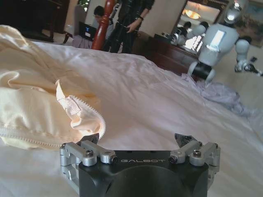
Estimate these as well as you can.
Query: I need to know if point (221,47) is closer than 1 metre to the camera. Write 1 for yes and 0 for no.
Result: 0
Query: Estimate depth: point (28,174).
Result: The camera is 0.21 metres from point (28,174).
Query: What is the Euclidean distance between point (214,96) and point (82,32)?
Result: My estimate is 2.45 metres.
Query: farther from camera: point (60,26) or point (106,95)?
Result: Point (60,26) lies farther out.
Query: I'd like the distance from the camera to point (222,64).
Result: Maybe 3.01 metres.
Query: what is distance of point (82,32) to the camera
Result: 2.77 metres, roughly.
